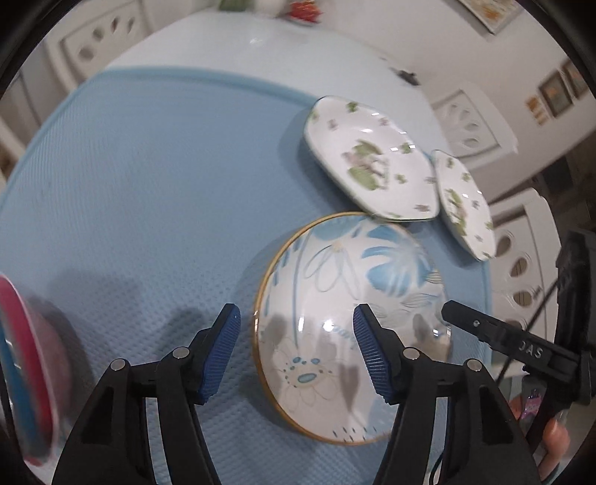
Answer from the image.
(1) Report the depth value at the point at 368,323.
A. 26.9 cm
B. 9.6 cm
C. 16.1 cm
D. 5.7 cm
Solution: B
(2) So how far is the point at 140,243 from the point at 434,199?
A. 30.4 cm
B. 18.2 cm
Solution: A
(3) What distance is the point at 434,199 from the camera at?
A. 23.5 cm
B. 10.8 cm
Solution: A
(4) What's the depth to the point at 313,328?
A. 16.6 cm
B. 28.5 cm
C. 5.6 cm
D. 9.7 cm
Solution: A
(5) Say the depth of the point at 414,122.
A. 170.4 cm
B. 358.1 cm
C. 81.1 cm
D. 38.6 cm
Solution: D
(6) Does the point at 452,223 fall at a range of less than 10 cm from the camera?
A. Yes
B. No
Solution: B
